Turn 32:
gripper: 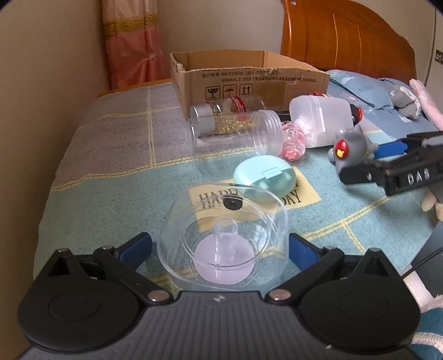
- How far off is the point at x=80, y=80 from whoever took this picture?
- Looking through the camera, the point at x=80, y=80 is about 411 mm away.
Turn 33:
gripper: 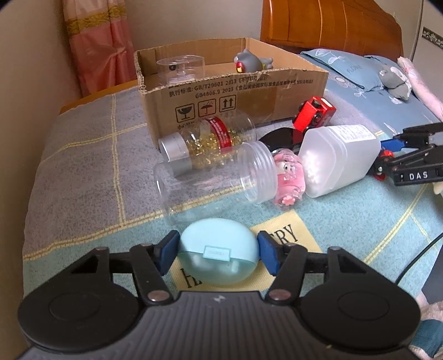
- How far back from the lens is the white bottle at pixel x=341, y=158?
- The camera is separated from the white bottle at pixel x=341, y=158 by 151 mm.
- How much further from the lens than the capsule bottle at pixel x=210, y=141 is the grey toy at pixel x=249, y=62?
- Compared with the capsule bottle at pixel x=210, y=141, the grey toy at pixel x=249, y=62 is farther from the lens by 90 mm.
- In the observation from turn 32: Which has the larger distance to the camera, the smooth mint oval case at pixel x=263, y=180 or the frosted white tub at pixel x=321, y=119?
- Checking the smooth mint oval case at pixel x=263, y=180 against the frosted white tub at pixel x=321, y=119, the farther from the camera turns out to be the frosted white tub.
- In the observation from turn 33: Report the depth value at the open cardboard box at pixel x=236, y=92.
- The camera sees the open cardboard box at pixel x=236, y=92 at a depth of 205 mm.
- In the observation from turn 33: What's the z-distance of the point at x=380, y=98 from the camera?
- The point at x=380, y=98 has a depth from the camera of 661 mm.
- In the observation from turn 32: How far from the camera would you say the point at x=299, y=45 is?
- The image puts the point at x=299, y=45 at a depth of 879 mm.
